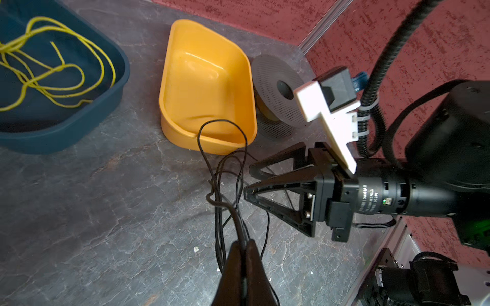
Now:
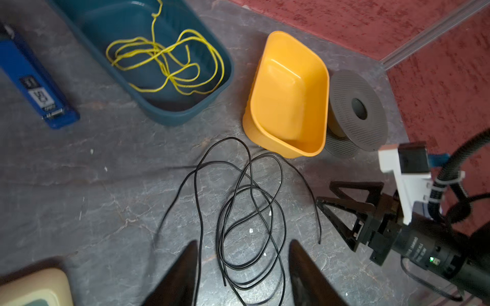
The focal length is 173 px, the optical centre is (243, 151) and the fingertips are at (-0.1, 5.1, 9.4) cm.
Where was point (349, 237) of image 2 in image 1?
[301, 221]
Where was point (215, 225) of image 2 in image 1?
[146, 260]
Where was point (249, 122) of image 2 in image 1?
[166, 125]
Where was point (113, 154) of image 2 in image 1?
out of view
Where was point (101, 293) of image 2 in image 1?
out of view
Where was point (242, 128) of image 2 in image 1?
[163, 134]
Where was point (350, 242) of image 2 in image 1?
[305, 226]
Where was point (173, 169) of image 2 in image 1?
[66, 209]
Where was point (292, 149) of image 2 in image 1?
[223, 143]
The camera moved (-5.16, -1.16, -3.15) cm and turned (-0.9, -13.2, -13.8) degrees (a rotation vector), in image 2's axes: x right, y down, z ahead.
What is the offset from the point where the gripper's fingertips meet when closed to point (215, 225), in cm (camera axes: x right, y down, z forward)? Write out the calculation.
Same point in image 1: (146, 260)
Lens distortion: small
Corrected for the turn = (146, 260) rotated by (0.9, 13.2, 13.8) degrees = (174, 226)
Disparity in x = 174 − 215 = -41 px
Pixels from centre = 174 − 243 = -69 px
Depth = (focal length × move right − pixels from centre × move ahead) ÷ disparity = (173 × (-5.16) − (-69) × (-3.15)) ÷ (-41) = (-892.68 − 217.35) ÷ (-41) = -1110.03 ÷ (-41) = 27.1 cm
Right of the camera ≈ -4.3 cm
Down from the camera ≈ 10.8 cm
From the fingertips = (right, down, depth) − fingertips = (-4.3, 10.8, 27.1) − (-0.1, 5.1, 9.4) = (-4.2, 5.7, 17.7) cm
Is that point where the fingertips would close? no
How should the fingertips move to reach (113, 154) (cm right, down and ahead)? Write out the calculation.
Same point in image 1: out of view, so can't triangulate
Estimated depth ≈ 24.4 cm
Right of the camera = (x − centre x) × depth ÷ focal length = (113 − 243) × 24.4 ÷ 173 = -18.3 cm
Down from the camera = (y − centre y) × depth ÷ focal length = (154 − 151) × 24.4 ÷ 173 = 0.4 cm
From the fingertips = (right, down, depth) − fingertips = (-18.3, 0.4, 24.4) − (-0.1, 5.1, 9.4) = (-18.2, -4.7, 15.0) cm
Is that point where the fingertips would close? no
